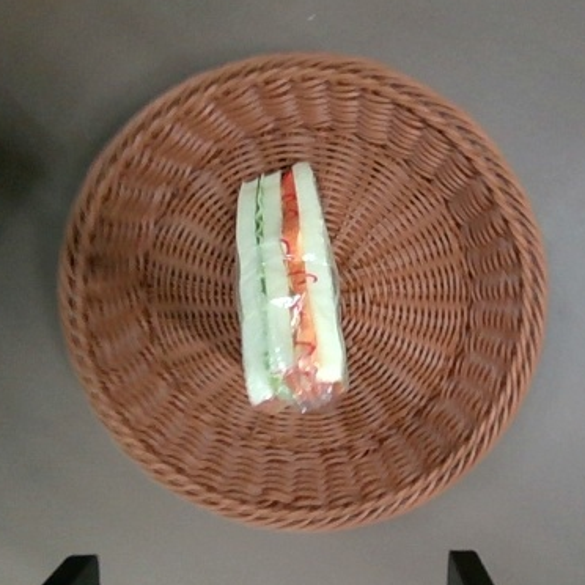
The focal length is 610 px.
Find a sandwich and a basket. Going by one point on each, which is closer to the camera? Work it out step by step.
Sandwich: pixel (290, 290), depth ≈ 32.2 cm
Basket: pixel (467, 282), depth ≈ 41.5 cm
Comparison: 32.2 < 41.5
Closer to the camera: sandwich
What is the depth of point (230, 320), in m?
0.409
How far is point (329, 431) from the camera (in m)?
0.430
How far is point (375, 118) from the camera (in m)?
0.364
